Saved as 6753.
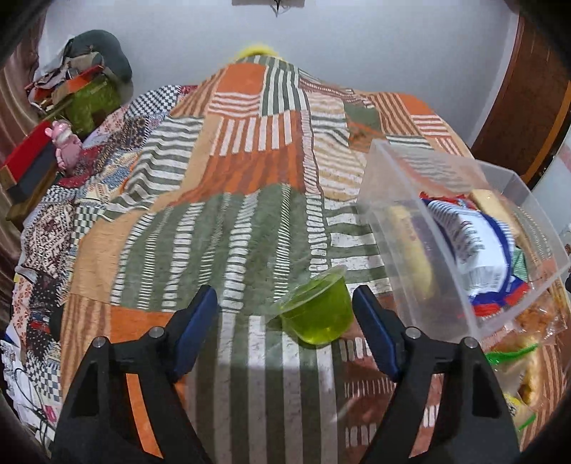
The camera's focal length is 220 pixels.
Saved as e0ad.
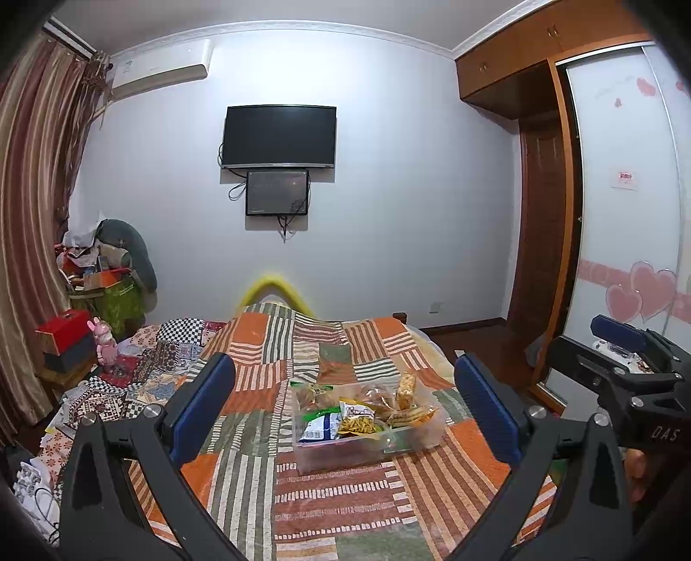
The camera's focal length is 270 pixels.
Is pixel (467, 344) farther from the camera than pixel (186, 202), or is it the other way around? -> Looks like pixel (467, 344).
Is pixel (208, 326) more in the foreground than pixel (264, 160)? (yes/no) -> Yes
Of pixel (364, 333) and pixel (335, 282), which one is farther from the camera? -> The farther one is pixel (335, 282).
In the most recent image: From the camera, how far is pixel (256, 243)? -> About 66in from the camera.
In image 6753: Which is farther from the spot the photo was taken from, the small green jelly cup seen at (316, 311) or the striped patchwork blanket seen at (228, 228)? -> The more distant is the striped patchwork blanket.
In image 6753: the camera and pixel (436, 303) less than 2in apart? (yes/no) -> No
